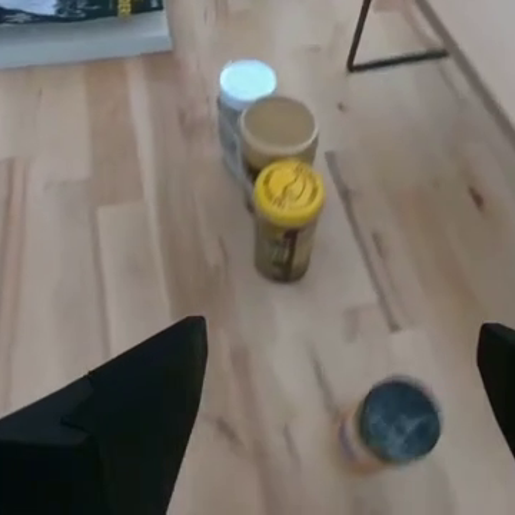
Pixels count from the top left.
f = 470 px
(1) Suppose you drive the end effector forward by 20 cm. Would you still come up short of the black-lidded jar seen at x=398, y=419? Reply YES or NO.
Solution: NO.
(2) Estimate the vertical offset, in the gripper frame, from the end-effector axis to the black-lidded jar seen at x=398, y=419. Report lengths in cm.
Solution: down by 11.2
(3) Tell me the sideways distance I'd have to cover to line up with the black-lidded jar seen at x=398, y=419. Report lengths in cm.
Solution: right by 4.1
